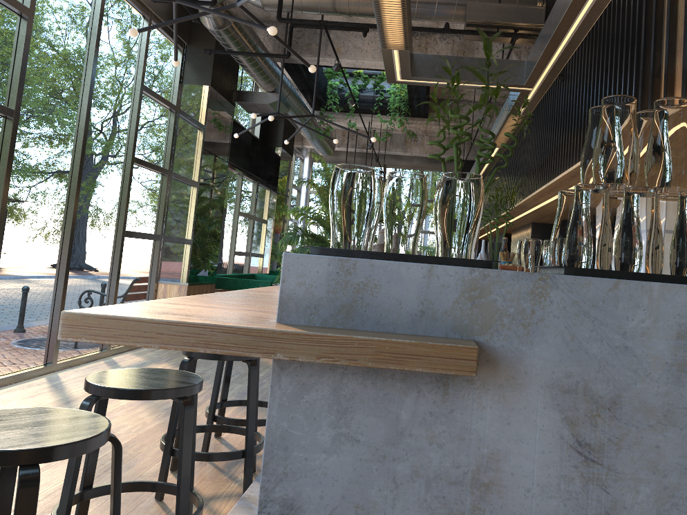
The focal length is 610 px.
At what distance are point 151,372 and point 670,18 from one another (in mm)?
2982

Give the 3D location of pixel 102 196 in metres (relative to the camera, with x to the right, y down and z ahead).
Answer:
(-2.44, -0.63, 6.47)

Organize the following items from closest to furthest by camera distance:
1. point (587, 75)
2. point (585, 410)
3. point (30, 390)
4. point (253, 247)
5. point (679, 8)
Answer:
point (585, 410) < point (679, 8) < point (587, 75) < point (30, 390) < point (253, 247)

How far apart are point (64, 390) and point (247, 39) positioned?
406cm

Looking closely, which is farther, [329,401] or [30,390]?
[30,390]

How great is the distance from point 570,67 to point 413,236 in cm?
417

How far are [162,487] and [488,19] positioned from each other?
426cm

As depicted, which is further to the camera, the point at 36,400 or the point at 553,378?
the point at 36,400

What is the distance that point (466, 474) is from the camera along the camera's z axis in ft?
4.22

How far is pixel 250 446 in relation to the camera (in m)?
3.15

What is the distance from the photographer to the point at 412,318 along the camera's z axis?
131cm

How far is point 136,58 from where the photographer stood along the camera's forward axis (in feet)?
22.3

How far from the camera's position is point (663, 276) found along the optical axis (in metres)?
1.25

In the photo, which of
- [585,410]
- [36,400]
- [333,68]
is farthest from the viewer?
[333,68]

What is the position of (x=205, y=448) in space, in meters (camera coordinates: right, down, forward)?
(-0.79, 1.10, 3.75)

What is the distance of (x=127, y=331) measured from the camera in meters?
1.26

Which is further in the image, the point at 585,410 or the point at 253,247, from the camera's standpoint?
the point at 253,247

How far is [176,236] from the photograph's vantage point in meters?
7.84

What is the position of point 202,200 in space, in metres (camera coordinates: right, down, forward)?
(-1.79, -0.74, 8.00)

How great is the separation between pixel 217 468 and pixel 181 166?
503 cm

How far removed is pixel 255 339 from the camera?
1.23 m

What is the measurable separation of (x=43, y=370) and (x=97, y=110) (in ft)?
8.10

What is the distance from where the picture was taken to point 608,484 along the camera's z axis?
1.25 m
